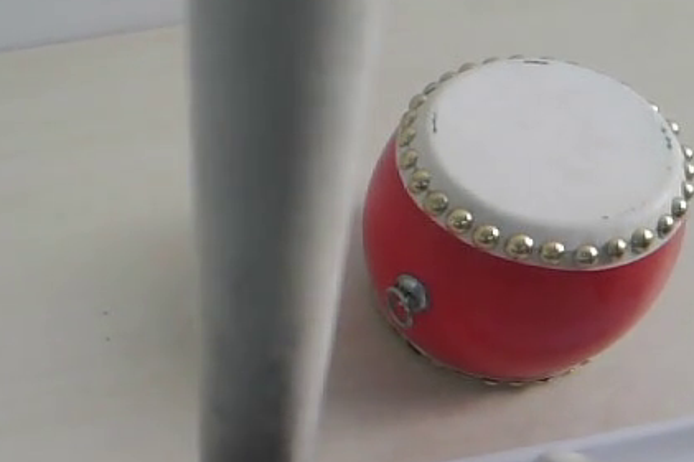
<question>Measure the width of the red drum at x=533, y=190 from the image.</question>
<answer>around 13.6 cm</answer>
<question>What's the z-distance of the red drum at x=533, y=190 from the camera?</question>
<answer>around 33.6 cm</answer>
<question>Kindly provide the distance between the red drum at x=533, y=190 and the drumstick at x=279, y=42.</question>
<answer>around 30.3 cm</answer>
